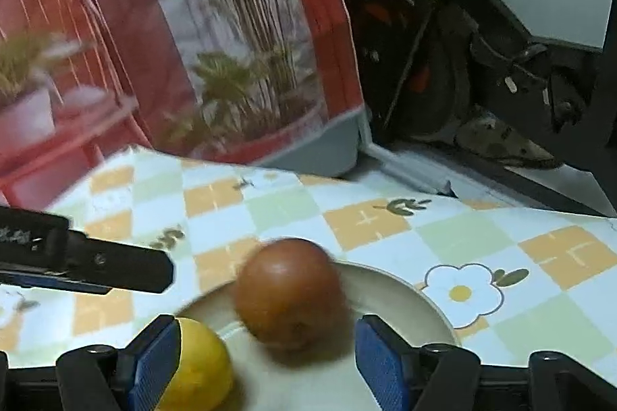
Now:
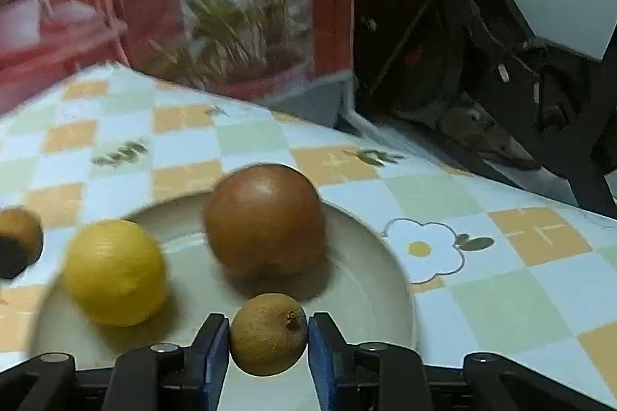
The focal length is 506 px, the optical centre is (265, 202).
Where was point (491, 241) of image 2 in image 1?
[526, 272]
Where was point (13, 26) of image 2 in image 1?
[27, 120]
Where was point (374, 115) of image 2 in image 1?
[393, 143]
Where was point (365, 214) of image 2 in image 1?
[402, 269]
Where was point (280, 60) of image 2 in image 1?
[292, 108]
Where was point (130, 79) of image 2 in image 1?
[154, 162]
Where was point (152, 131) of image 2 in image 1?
[186, 214]
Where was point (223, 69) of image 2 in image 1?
[238, 126]
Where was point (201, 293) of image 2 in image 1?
[263, 372]
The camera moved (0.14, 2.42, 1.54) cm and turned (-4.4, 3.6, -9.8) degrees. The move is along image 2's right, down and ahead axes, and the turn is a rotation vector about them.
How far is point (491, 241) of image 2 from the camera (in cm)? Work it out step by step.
Match in image 1: (526, 272)
Lens distortion: too large to triangulate
Depth by eye ≈ 28.6 cm
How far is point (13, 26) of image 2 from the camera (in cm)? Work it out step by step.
Match in image 1: (27, 120)
Lens distortion: too large to triangulate
Depth by eye ≈ 76.3 cm
